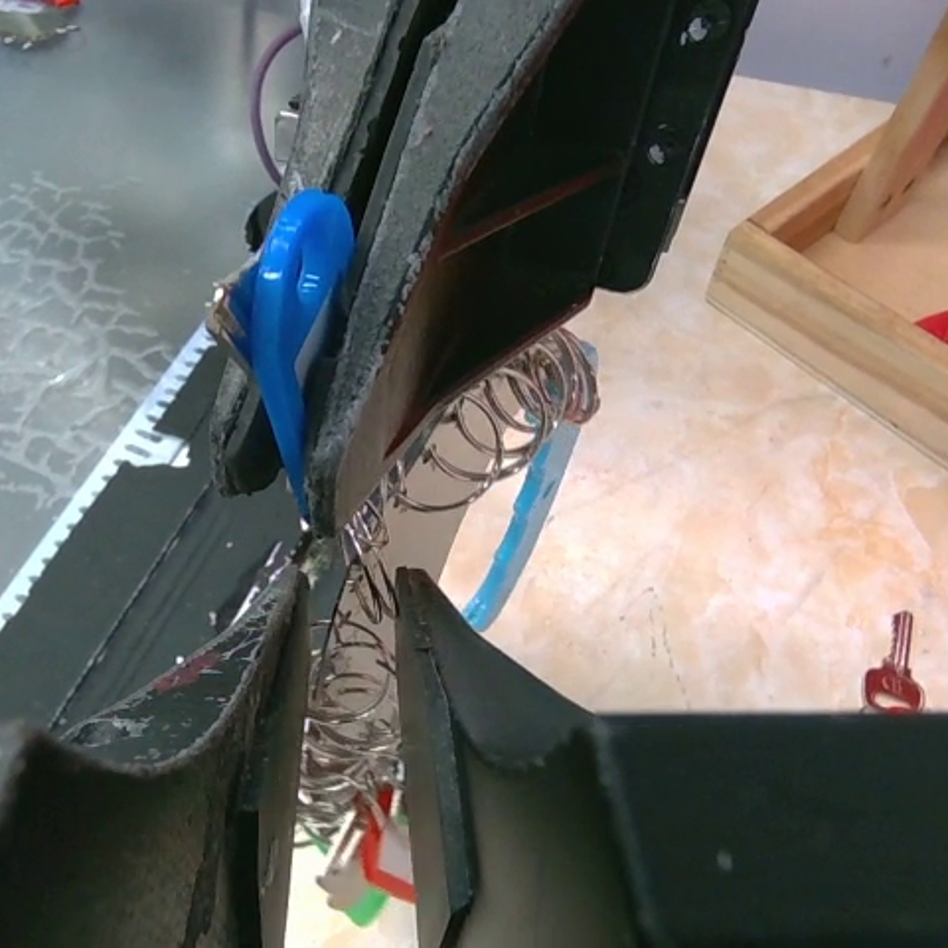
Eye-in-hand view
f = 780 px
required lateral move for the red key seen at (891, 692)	right
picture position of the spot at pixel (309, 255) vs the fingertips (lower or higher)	higher
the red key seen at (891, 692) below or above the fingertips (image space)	below
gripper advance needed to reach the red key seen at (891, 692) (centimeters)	6.5
